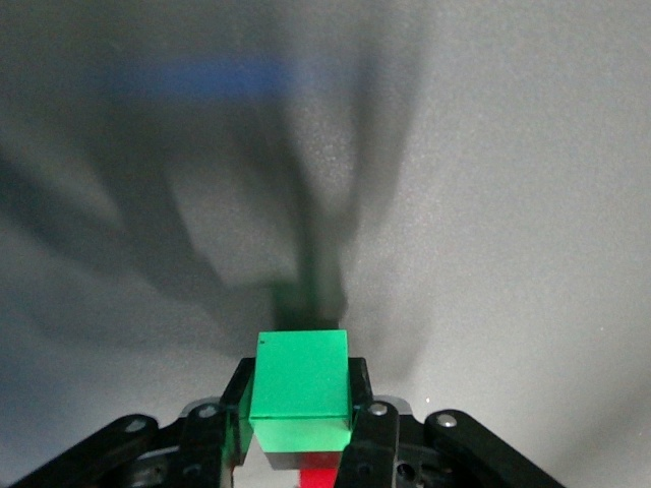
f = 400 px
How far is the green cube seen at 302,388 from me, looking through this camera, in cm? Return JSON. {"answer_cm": 13.6}
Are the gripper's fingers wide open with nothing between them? No, there is a block between the fingers.
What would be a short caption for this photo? Gripper holding a green block
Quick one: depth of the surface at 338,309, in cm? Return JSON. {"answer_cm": 16.0}
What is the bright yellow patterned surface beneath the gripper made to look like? The surface isn't yellow or patterned; it is plain grey.
